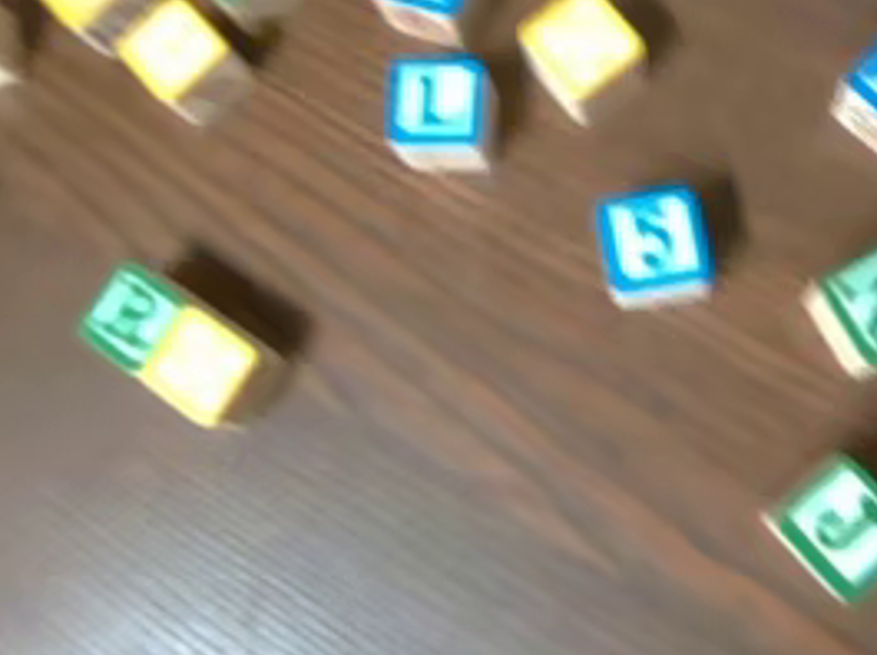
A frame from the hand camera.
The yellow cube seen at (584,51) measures 34 millimeters across.
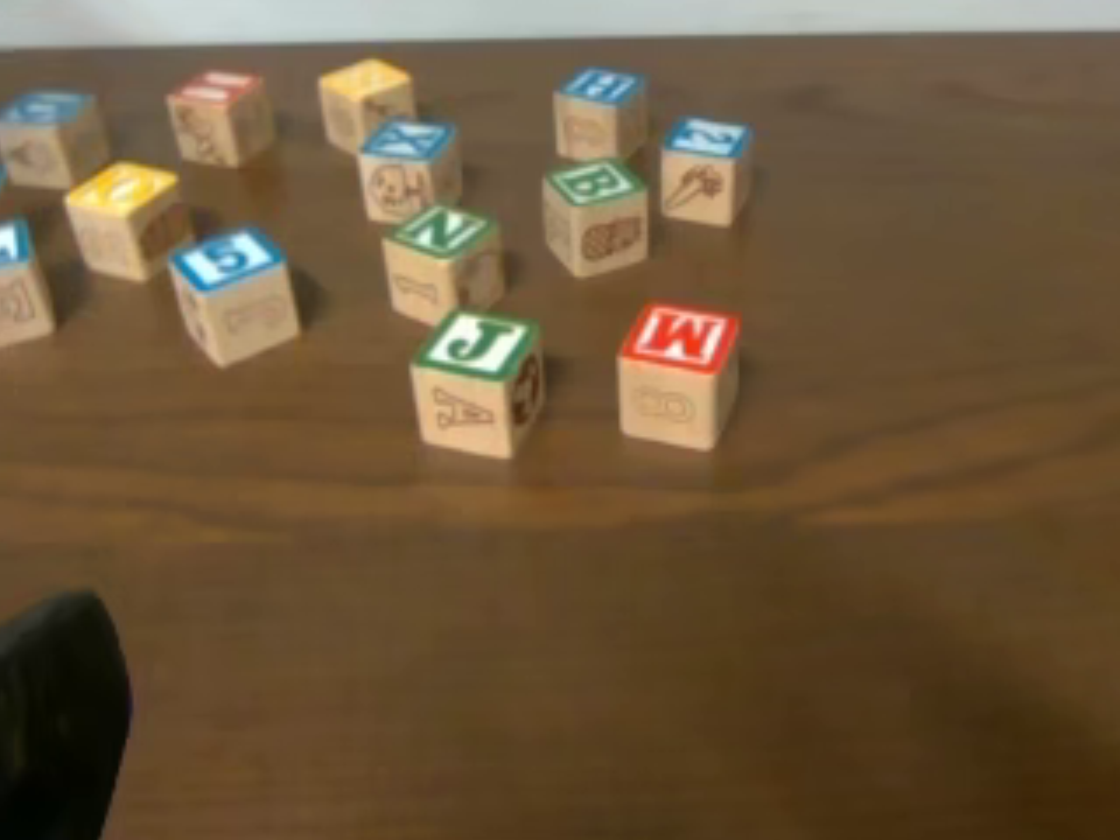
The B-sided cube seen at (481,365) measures 41 millimeters across.
